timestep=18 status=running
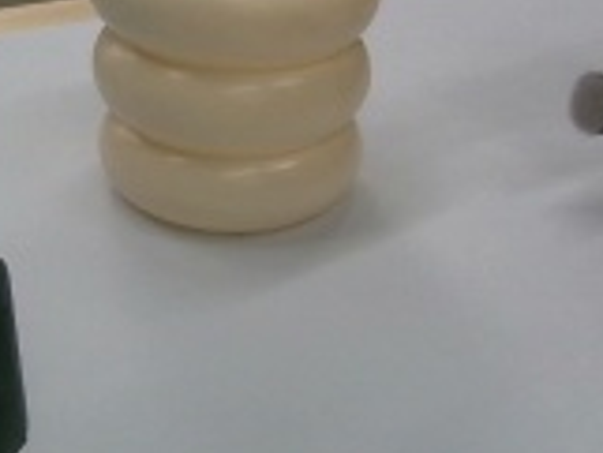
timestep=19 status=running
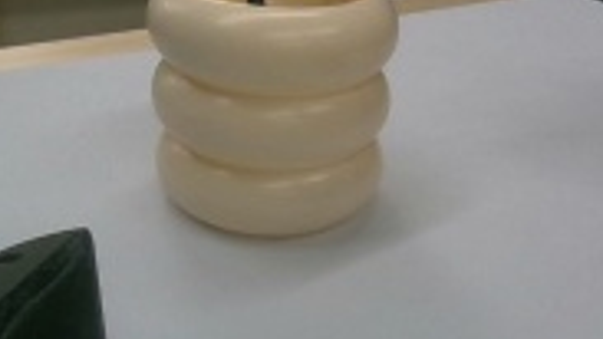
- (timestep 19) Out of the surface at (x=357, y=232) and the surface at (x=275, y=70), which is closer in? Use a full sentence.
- Between the surface at (x=357, y=232) and the surface at (x=275, y=70), the one closer to the camera is the surface at (x=275, y=70).
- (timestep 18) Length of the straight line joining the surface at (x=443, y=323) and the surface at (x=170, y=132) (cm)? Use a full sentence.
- Measured point to point, the surface at (x=443, y=323) and the surface at (x=170, y=132) are 11.2 centimetres apart.
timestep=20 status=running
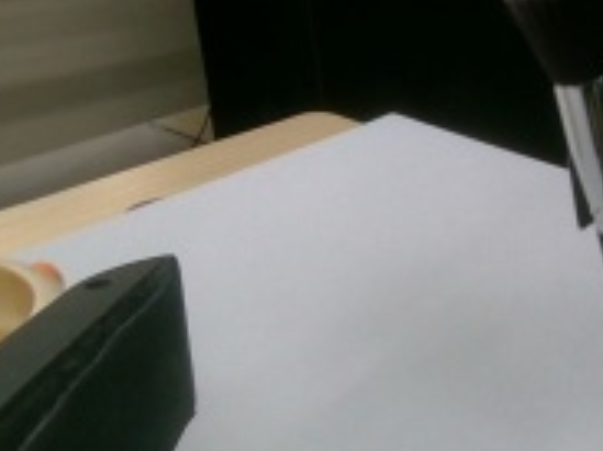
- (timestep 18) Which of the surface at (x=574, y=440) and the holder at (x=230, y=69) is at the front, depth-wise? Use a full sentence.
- Looking at the surface at (x=574, y=440) and the holder at (x=230, y=69), what sits nearer the lens is the surface at (x=574, y=440).
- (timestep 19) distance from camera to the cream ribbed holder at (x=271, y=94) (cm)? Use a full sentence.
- The camera's distance to the cream ribbed holder at (x=271, y=94) comes out to 27.4 centimetres.
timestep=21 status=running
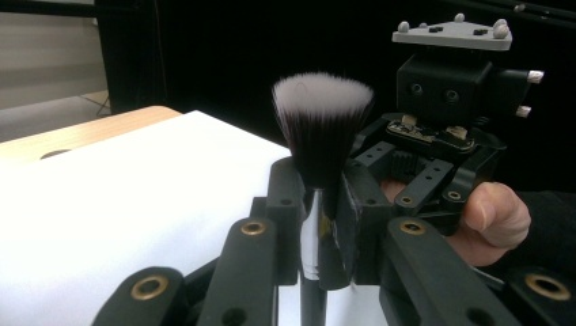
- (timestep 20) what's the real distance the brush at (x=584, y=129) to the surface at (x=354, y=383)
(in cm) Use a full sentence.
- The 3D distance between the brush at (x=584, y=129) and the surface at (x=354, y=383) comes to 20.8 centimetres.
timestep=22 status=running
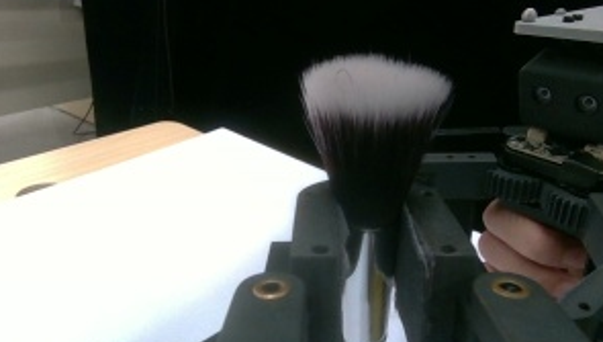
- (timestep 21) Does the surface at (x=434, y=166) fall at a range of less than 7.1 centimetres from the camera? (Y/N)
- N
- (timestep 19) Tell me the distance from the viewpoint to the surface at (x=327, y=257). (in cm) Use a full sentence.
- Measured from the camera, the surface at (x=327, y=257) is 29.9 centimetres away.
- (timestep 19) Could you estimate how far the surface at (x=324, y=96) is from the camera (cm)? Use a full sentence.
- Seen from the camera, the surface at (x=324, y=96) lies at a depth of 28.3 centimetres.
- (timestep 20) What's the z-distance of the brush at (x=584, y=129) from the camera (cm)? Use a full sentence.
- Along the camera's viewing axis, the brush at (x=584, y=129) is 17.6 centimetres out.
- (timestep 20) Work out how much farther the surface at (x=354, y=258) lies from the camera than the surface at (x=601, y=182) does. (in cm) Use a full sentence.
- The extra depth of the surface at (x=354, y=258) over the surface at (x=601, y=182) is 27.5 centimetres.
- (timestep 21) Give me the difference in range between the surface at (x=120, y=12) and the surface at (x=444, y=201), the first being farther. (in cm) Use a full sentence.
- Depth-wise, the surface at (x=120, y=12) exceeds the surface at (x=444, y=201) by 100.5 centimetres.
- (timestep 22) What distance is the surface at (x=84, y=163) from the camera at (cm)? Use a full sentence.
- The z-distance from the camera to the surface at (x=84, y=163) is 53.1 centimetres.
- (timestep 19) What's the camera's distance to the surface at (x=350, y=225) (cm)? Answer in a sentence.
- The camera's distance to the surface at (x=350, y=225) comes out to 32.2 centimetres.
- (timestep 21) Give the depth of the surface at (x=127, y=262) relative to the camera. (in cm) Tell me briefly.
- The depth of the surface at (x=127, y=262) is 26.7 centimetres.
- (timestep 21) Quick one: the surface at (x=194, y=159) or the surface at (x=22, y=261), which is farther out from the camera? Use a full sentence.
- Seen from the camera, of the surface at (x=22, y=261) and the surface at (x=194, y=159) the further one is the surface at (x=194, y=159).
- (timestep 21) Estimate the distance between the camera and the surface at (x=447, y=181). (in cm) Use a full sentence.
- From where the picture was taken, the surface at (x=447, y=181) is about 14.7 centimetres away.
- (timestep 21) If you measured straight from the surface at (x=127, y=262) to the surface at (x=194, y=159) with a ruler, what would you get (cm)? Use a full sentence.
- The estimated distance from the surface at (x=194, y=159) to the surface at (x=127, y=262) is 20.0 centimetres.
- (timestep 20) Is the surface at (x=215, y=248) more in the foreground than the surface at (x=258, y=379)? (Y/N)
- N
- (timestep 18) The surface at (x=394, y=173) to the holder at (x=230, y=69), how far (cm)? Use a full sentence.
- The distance from the surface at (x=394, y=173) to the holder at (x=230, y=69) is 10.9 centimetres.
